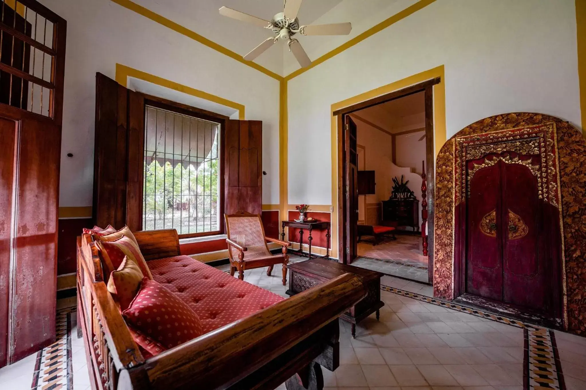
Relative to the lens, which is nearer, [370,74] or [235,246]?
[235,246]

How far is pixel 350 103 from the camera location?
4031 mm

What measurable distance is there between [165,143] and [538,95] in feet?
15.9

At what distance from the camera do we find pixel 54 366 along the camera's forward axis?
1.65 meters

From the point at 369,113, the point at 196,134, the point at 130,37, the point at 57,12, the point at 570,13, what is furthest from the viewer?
the point at 369,113

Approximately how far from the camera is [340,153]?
4160mm

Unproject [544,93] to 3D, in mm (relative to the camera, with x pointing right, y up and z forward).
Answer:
(2561, 1033, 2367)

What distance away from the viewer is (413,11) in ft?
11.0

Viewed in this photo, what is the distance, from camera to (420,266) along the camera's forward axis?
12.5ft

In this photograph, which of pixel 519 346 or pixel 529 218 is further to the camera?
pixel 529 218

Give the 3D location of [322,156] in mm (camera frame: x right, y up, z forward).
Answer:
(561, 744, 4453)

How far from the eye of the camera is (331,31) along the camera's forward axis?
2758 millimetres

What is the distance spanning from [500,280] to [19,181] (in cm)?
437

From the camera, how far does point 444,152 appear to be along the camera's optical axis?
283 centimetres

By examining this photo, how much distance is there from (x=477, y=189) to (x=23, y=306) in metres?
4.25

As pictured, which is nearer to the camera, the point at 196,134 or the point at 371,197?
the point at 196,134

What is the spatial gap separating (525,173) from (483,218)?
57 centimetres

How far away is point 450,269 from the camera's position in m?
2.68

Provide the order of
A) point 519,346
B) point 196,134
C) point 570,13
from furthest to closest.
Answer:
point 196,134
point 570,13
point 519,346

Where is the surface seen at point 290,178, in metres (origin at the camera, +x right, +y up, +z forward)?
(-0.06, 0.35, 5.00)

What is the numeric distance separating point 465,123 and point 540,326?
86.1 inches

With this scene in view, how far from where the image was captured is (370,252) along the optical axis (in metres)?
4.85

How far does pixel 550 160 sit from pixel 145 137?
4953 mm
